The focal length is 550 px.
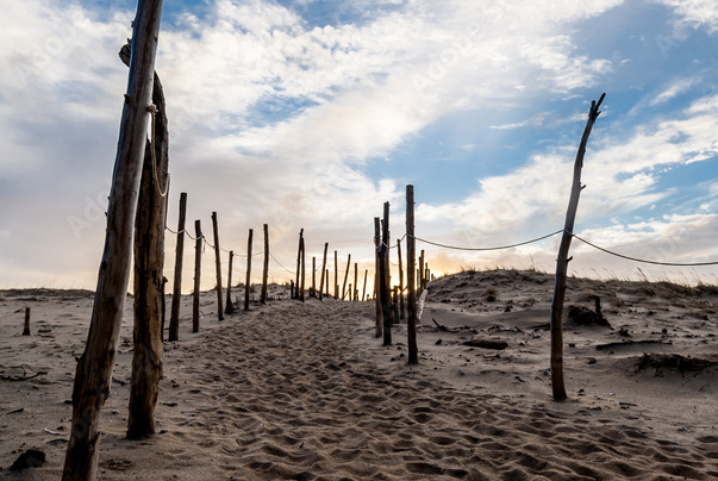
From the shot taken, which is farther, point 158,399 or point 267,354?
point 267,354

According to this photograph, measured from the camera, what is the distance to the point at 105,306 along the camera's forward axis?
2.97 metres

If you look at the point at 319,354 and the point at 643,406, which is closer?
the point at 643,406

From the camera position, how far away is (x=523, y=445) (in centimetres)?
463

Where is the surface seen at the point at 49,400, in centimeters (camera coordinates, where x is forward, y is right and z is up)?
(578, -305, -158)

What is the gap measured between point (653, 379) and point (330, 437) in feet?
14.5

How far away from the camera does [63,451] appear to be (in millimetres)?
4227

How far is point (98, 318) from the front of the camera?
2.92 metres

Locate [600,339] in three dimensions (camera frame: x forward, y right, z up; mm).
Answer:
(9584, 4307, -1768)

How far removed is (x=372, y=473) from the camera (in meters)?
4.15

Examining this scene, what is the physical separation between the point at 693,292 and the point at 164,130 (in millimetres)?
16371

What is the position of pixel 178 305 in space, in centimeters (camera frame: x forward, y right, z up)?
(1128, -355, -128)

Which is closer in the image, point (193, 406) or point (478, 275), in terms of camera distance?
point (193, 406)

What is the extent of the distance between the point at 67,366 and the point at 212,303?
46.4 feet

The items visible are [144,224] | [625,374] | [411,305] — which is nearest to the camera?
[144,224]

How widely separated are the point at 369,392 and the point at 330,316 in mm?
12663

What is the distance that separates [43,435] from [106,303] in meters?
2.33

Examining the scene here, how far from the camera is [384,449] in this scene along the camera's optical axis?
4.71 metres

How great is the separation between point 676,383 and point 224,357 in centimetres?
707

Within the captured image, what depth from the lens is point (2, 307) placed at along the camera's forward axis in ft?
53.2

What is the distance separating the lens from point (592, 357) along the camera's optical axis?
8.22 meters

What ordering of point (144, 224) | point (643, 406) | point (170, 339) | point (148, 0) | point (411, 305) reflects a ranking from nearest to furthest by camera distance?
point (148, 0) → point (144, 224) → point (643, 406) → point (411, 305) → point (170, 339)

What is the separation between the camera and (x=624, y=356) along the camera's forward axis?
25.8 feet
